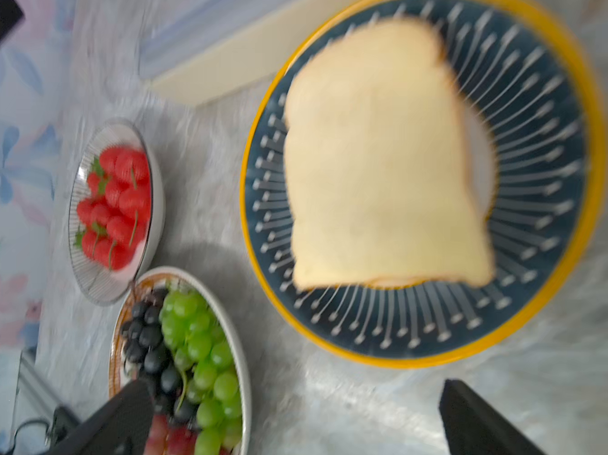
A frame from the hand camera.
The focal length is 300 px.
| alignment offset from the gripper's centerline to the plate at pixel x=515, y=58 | 107 mm to the right, 89 mm up |
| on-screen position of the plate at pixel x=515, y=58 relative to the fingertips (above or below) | above |
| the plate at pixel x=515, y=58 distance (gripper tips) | 179 mm |
